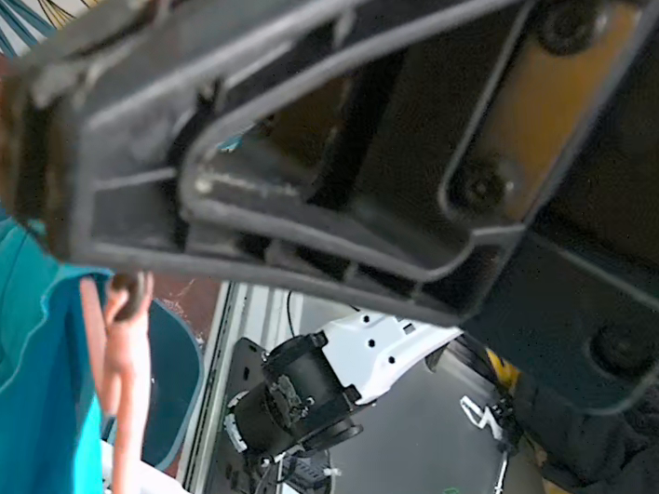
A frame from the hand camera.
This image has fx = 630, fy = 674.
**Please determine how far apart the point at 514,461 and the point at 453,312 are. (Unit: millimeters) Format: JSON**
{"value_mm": 867}

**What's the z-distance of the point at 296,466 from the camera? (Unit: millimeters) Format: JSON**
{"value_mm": 626}

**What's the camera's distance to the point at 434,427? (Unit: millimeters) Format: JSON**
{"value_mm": 847}

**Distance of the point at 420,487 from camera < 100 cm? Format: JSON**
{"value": true}

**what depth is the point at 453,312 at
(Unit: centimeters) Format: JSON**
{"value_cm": 11.9}

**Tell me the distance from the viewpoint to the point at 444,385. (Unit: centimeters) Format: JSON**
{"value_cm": 91.6}

